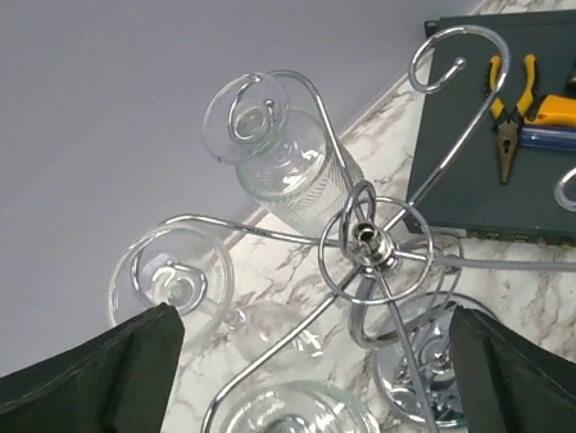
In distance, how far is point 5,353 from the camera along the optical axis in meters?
0.583

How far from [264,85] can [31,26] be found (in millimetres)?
225

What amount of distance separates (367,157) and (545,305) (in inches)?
11.18

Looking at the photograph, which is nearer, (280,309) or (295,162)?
(295,162)

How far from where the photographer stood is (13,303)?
1.804 ft

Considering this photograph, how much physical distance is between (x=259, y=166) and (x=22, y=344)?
0.455m

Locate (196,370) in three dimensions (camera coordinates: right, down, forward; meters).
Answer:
(-0.111, 0.188, 0.613)

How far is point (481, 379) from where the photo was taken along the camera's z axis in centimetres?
11.3

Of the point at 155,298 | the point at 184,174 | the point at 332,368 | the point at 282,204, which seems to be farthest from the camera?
the point at 184,174

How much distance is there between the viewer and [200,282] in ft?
0.866

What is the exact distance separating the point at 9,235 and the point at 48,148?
98 mm

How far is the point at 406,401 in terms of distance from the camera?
488 mm

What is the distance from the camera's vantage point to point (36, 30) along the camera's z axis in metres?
0.411

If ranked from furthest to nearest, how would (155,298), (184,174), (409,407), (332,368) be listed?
(184,174)
(332,368)
(409,407)
(155,298)

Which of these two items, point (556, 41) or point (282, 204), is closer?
point (282, 204)

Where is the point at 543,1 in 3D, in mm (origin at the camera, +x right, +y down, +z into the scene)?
(338, -285, 654)

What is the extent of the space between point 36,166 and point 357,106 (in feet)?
1.288

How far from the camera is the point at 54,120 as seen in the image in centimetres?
46.1

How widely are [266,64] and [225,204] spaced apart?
18.4 cm

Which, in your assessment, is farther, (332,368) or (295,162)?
(332,368)

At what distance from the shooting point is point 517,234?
50.5 centimetres

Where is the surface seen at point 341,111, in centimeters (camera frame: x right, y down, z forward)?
(7.2, -13.8, 67.3)

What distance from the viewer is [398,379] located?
0.499 m
